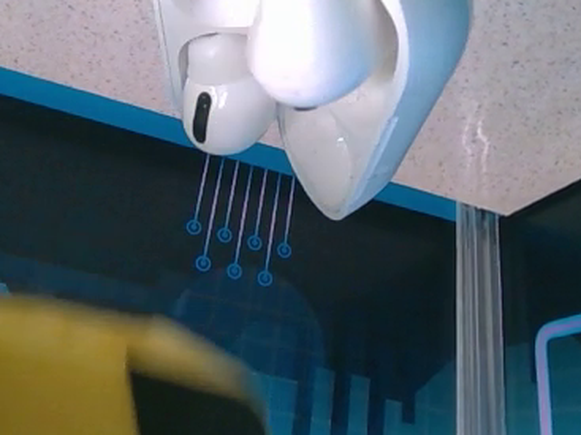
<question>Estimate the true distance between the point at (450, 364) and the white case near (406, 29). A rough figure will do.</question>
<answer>Just about 29 inches.</answer>
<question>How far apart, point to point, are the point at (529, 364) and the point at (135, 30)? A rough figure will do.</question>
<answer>approx 21 inches</answer>
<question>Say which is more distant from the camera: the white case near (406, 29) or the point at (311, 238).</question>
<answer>The point at (311, 238), it's more distant.</answer>
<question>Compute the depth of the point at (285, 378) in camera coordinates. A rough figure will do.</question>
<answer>Approximately 27 inches.</answer>
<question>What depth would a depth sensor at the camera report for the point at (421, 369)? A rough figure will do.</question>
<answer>Its depth is about 29 inches.</answer>
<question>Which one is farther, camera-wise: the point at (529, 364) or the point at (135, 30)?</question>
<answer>The point at (529, 364) is the more distant one.</answer>
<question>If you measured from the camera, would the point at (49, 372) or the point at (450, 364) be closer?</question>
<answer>Closer: the point at (49, 372)</answer>
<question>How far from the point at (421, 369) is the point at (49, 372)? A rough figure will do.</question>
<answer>About 27 inches apart.</answer>
